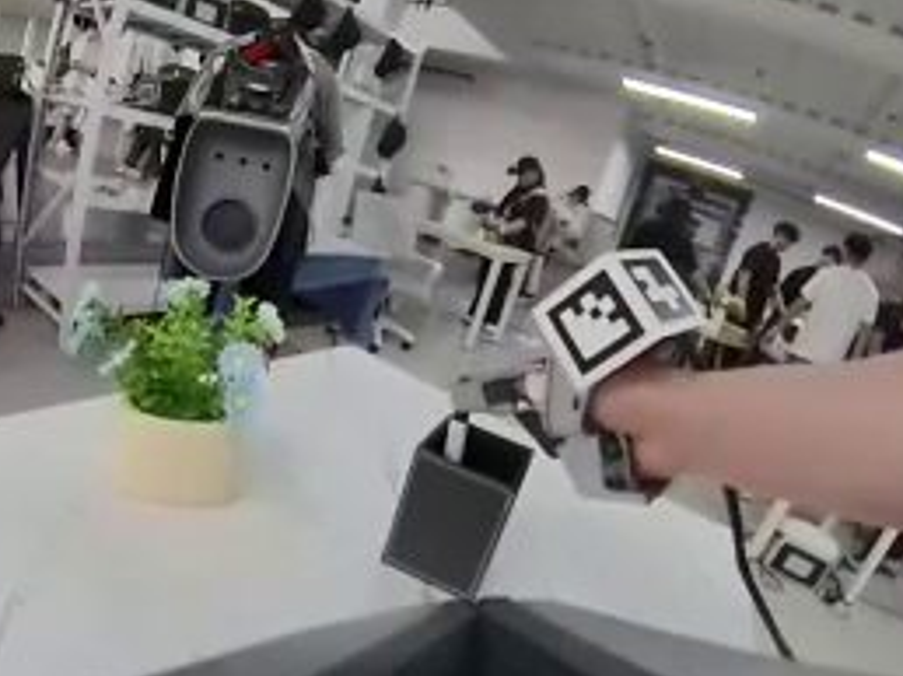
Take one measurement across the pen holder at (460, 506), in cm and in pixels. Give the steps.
Physical span ≈ 8.6 cm
Edge pixels: (405, 484), (506, 523)
Span in pixels = √((506 − 405)² + (523 − 484)²) = 108 px
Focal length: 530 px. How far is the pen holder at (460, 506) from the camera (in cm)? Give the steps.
Depth = focal length × physical span ÷ span in pixels = 530 × 8.6 ÷ 108 = 42.2 cm
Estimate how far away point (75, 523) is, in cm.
34.7
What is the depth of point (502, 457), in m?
0.478
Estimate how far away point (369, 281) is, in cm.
240.3
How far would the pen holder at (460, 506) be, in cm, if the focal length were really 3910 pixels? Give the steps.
Depth = focal length × physical span ÷ span in pixels = 3910 × 8.6 ÷ 108 = 311.4 cm
